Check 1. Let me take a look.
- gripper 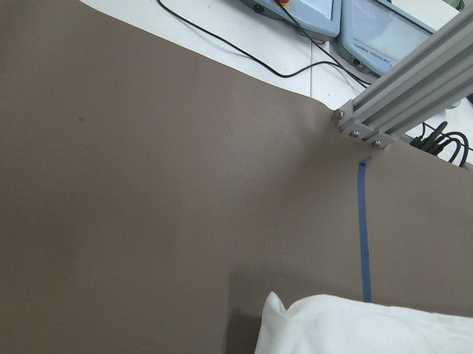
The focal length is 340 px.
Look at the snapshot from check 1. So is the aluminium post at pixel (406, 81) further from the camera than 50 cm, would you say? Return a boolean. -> False
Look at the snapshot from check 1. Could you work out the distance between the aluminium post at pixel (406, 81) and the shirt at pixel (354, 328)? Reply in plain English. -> The distance from the aluminium post at pixel (406, 81) to the shirt at pixel (354, 328) is 22.0 cm.
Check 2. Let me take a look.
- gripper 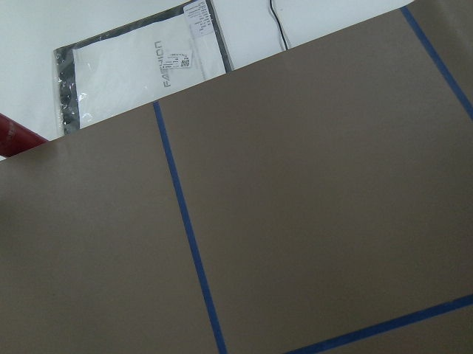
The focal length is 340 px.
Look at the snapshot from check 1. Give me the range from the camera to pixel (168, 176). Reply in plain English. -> From the lens, pixel (168, 176) is about 27.3 cm away.
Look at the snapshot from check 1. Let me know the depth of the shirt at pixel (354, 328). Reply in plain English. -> The depth of the shirt at pixel (354, 328) is 28.2 cm.
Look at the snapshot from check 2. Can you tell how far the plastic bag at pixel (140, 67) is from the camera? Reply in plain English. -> The image puts the plastic bag at pixel (140, 67) at a depth of 68.0 cm.
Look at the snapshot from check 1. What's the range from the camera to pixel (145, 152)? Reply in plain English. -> The camera depth at pixel (145, 152) is 27.2 cm.
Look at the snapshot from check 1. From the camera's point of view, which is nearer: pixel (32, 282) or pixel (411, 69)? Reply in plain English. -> Looking at pixel (32, 282) and pixel (411, 69), what sits nearer the lens is pixel (32, 282).
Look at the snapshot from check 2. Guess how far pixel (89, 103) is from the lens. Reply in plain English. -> The camera depth at pixel (89, 103) is 67.4 cm.
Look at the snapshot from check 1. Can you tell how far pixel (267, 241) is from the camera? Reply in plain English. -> Pixel (267, 241) lies at roughly 29.0 cm from the camera.
